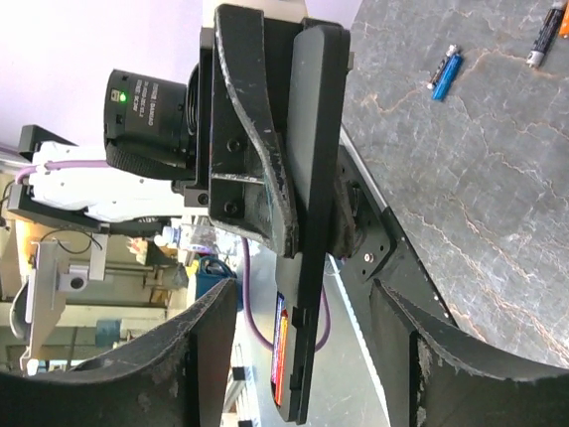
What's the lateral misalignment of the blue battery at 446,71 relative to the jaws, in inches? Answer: Around 5.3 in to the right.
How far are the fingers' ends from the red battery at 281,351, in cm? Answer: About 3.0 cm from the red battery at 281,351.
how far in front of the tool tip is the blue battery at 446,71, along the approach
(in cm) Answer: I'd say 26.8 cm.
